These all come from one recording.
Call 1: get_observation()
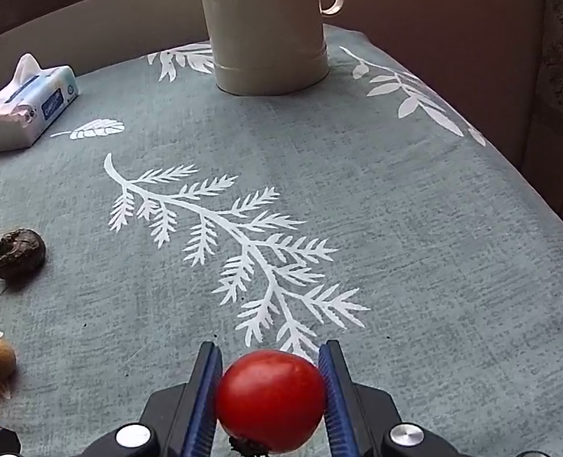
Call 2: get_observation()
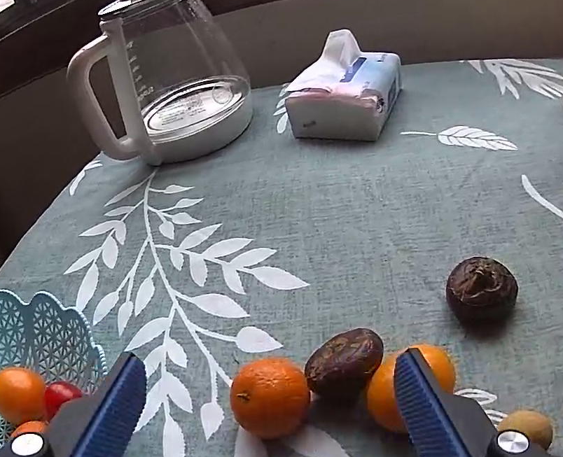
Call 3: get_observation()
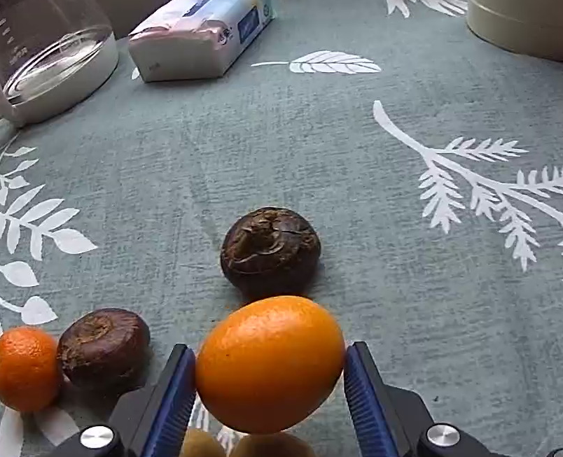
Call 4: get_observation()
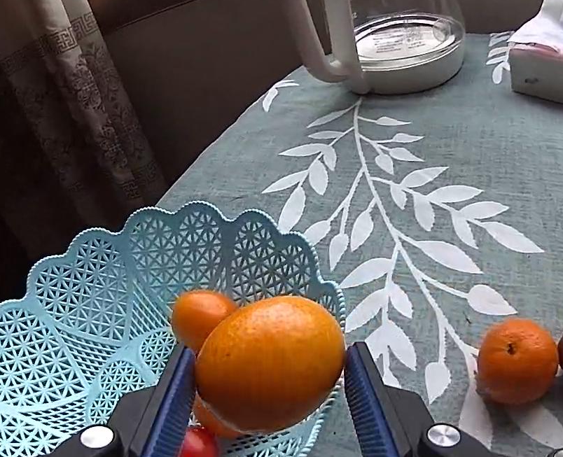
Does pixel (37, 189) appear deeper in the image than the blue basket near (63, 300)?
Yes.
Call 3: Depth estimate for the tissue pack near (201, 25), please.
32 centimetres, roughly.
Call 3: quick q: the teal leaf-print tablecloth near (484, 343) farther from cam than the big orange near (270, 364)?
Yes.
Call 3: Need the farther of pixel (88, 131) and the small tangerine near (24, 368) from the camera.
Pixel (88, 131) lies farther out.
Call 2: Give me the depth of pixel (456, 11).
Around 56 centimetres.
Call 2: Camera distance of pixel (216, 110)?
That's 47 centimetres.
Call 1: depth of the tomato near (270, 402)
Roughly 10 centimetres.
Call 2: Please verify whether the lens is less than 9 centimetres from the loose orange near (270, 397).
No.
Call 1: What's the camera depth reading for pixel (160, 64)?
Close to 53 centimetres.
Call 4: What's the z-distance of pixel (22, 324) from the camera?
About 24 centimetres from the camera.
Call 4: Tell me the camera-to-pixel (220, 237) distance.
27 centimetres or so.
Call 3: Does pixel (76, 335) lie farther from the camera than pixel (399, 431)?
Yes.
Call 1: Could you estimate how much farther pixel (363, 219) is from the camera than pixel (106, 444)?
Roughly 20 centimetres farther from the camera.
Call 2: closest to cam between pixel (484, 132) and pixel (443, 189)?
Going with pixel (443, 189).
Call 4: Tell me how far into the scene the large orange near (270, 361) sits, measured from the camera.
Roughly 11 centimetres from the viewpoint.
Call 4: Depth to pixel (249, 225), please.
Close to 26 centimetres.
